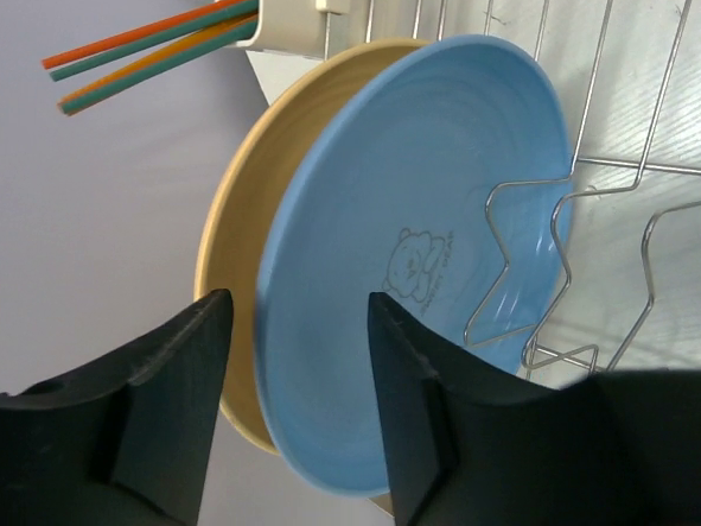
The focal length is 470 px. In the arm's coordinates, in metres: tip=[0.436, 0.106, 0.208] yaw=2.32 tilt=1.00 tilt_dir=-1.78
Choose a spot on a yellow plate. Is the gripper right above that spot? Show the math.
Yellow plate: at (262, 169)
Going straight down, the gripper lands at: (299, 301)
Offset right in the image ≈ -0.021 m
Offset up in the image ≈ 0.042 m
Image right, in the arm's axes = (cos(yaw), sin(yaw)) = (cos(2.32), sin(2.32)) = (-0.681, 0.732)
Image up, in the arm's axes = (-sin(yaw), cos(yaw)) = (-0.732, -0.681)
Move = offset right × image right + offset up × image up = -0.021 × (-0.681, 0.732) + 0.042 × (-0.732, -0.681) = (-0.016, -0.044) m
New position = tip + move = (0.436, 0.106) + (-0.016, -0.044) = (0.420, 0.062) m
Length of the move = √((-0.016)² + (-0.044)²) = 0.047 m
Lined up (within 0.02 m)? 0.047 ≥ 0.02, so no
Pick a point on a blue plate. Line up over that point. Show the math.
Blue plate: at (381, 211)
Going straight down, the gripper lands at: (299, 301)
Offset right in the image ≈ -0.007 m (measured in the arm's xy plane; from this camera angle, the point appears right of the landing spot)
Offset up in the image ≈ 0.027 m
Image right, in the arm's axes = (cos(yaw), sin(yaw)) = (cos(2.32), sin(2.32)) = (-0.681, 0.732)
Image up, in the arm's axes = (-sin(yaw), cos(yaw)) = (-0.732, -0.681)
Move = offset right × image right + offset up × image up = -0.007 × (-0.681, 0.732) + 0.027 × (-0.732, -0.681) = (-0.015, -0.024) m
New position = tip + move = (0.436, 0.106) + (-0.015, -0.024) = (0.421, 0.082) m
Length of the move = √((-0.015)² + (-0.024)²) = 0.028 m
Lined up before moving (within 0.02 m)? 0.028 ≥ 0.02, so no
